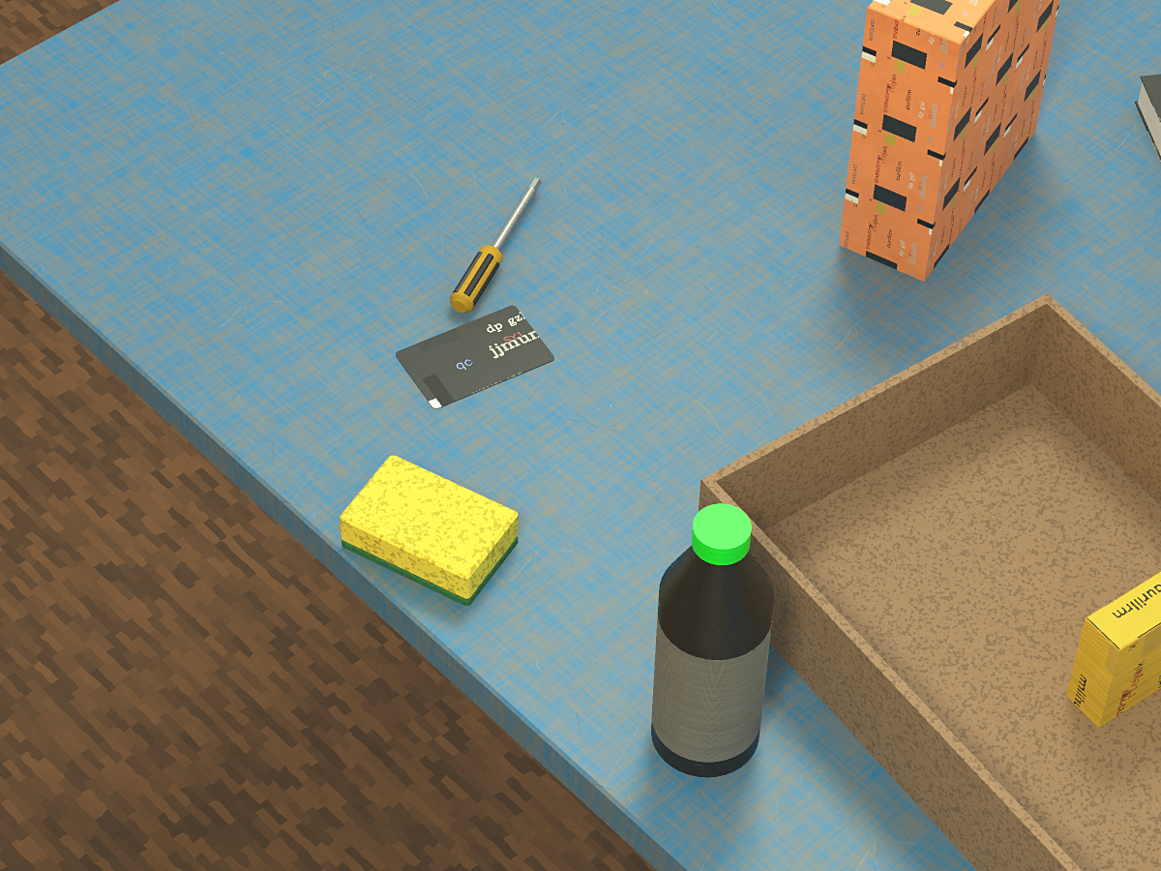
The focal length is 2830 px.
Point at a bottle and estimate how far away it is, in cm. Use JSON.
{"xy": [712, 648], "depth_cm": 147.5}
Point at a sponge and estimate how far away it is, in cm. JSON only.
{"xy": [429, 529], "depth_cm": 163.9}
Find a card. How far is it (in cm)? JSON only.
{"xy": [474, 356], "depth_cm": 176.6}
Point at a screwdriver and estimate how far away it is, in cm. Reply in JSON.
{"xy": [489, 258], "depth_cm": 180.0}
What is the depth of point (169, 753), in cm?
252.9
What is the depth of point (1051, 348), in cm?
171.8
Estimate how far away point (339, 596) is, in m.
2.647
